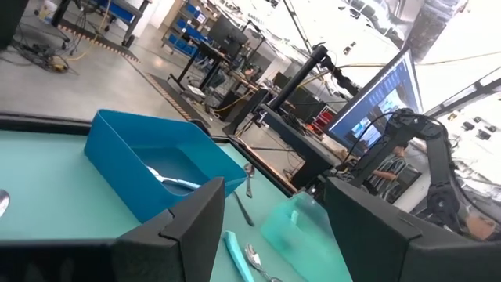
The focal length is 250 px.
Query: how much left or right till im lined up with the silver spoon at <253, 257>
(Unit: millimetres) No need to be exact.
Result: left: 10 mm
Query: Along the gripper's pointing direction, would the silver spoon at <253, 257> lie beyond a 400 mm advance?
Result: no
Query: For the silver spoon at <253, 257>, give the up-or-down offset from the gripper's boresight in the wrist image. (Unit: millimetres) No need to be exact.
Result: down: 261 mm
